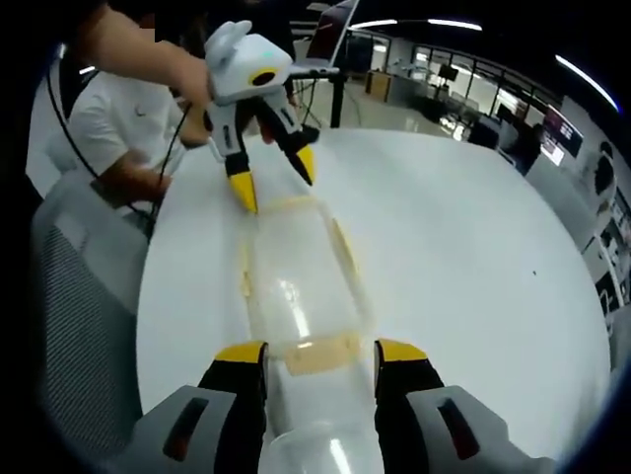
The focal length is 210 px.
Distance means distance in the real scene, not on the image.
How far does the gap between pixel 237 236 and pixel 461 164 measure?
564 mm

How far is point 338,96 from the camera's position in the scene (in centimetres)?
58.6

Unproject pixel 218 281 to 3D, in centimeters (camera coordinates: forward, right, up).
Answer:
(19.9, -10.4, -4.1)

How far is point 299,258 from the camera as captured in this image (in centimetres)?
22.3

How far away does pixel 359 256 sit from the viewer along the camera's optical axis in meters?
0.230

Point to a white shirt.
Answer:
(113, 133)

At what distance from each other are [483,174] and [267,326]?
633 mm

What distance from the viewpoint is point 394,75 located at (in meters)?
3.146

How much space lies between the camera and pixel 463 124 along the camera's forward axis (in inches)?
121.79

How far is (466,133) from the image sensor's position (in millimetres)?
2981

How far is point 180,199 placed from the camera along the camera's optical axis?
0.275 metres

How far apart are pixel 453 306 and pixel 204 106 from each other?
0.354 metres

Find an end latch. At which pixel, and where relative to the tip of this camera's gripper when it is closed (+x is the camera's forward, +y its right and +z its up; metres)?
(320, 355), offset (0.034, -0.009, -0.042)

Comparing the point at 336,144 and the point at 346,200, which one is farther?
the point at 336,144

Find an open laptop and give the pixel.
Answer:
(330, 35)

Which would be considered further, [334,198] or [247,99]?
[334,198]

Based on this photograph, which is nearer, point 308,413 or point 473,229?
point 308,413

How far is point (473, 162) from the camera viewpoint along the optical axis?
1.546 feet

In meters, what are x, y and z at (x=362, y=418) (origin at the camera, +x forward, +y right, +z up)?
(0.127, 0.037, -0.147)

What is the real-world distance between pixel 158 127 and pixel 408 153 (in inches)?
29.39

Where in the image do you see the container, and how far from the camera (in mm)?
(296,285), 203 mm
